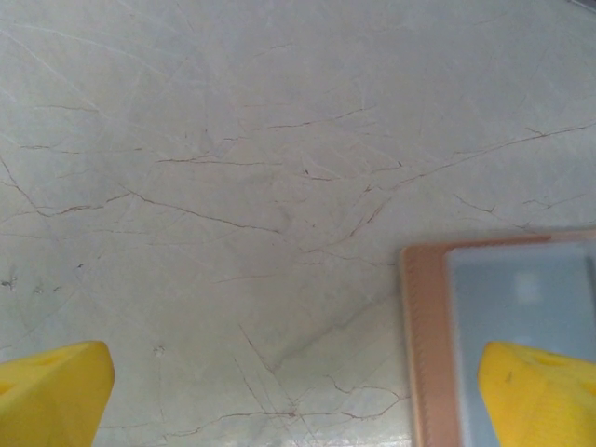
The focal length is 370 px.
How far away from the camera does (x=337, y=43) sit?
150mm

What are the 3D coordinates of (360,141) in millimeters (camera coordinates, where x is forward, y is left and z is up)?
(146, -27, 33)

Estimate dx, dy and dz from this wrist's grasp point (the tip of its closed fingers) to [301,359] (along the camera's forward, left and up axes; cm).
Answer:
(4.3, -0.2, -1.5)

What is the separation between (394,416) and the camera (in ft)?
0.442

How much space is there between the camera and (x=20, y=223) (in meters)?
0.139

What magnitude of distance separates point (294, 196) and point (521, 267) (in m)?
0.093

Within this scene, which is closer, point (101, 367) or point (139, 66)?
point (101, 367)

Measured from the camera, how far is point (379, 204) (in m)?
0.143

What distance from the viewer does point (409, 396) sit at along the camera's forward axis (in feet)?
0.445

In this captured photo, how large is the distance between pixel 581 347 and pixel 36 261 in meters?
0.211

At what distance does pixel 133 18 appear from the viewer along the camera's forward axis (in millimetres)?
149

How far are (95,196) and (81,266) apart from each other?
0.027 m

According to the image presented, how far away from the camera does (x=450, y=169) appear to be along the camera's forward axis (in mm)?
146

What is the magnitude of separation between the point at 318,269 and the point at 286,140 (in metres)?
0.052

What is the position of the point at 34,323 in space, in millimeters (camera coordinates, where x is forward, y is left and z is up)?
(135, 96, -37)

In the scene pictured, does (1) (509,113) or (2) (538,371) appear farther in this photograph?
(1) (509,113)

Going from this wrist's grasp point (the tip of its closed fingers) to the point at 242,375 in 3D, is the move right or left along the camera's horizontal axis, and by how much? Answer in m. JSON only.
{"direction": "left", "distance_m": 0.019}

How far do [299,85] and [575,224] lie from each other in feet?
0.406

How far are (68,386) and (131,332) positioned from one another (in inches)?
2.40

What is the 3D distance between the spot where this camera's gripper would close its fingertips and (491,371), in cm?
4.8

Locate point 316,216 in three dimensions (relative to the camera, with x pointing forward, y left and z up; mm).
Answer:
(142, -9, 3)

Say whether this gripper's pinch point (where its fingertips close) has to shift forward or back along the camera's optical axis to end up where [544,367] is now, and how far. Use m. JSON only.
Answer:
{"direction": "back", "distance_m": 0.018}

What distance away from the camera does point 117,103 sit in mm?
145

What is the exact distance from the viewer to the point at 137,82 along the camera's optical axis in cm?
14.6
